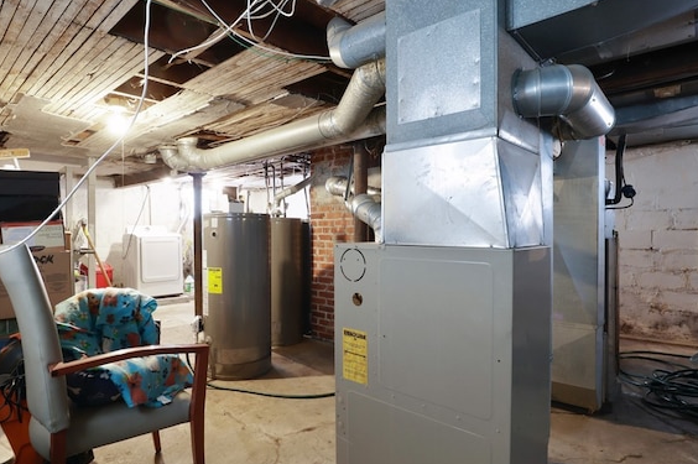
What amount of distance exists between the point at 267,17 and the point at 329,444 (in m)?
2.31

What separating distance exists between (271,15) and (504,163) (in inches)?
51.1

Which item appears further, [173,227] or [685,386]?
[173,227]

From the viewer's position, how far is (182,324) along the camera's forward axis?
16.5 ft

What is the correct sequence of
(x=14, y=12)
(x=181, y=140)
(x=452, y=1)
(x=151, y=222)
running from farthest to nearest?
1. (x=151, y=222)
2. (x=181, y=140)
3. (x=14, y=12)
4. (x=452, y=1)

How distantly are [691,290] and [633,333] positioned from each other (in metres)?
0.72

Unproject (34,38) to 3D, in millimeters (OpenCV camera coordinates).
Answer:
(-1531, -938, 1888)

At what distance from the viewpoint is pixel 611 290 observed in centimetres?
280

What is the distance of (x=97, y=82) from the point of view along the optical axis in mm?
2404

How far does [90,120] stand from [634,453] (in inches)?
172

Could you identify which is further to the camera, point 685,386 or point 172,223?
point 172,223

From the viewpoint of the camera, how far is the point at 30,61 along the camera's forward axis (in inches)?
83.6

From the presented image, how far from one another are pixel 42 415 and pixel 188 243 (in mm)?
6698

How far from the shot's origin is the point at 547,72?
135cm

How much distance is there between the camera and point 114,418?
160cm

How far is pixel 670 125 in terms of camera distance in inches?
122

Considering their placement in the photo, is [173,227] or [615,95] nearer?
[615,95]

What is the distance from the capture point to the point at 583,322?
104 inches

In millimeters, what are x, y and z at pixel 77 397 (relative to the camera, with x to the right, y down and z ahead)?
(-1130, 690, 1619)

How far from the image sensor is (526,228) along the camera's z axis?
56.3 inches

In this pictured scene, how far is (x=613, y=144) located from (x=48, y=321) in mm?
4571

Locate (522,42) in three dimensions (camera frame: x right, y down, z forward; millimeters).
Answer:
(640, -697, 1447)

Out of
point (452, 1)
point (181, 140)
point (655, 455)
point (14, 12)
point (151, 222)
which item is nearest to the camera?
point (452, 1)
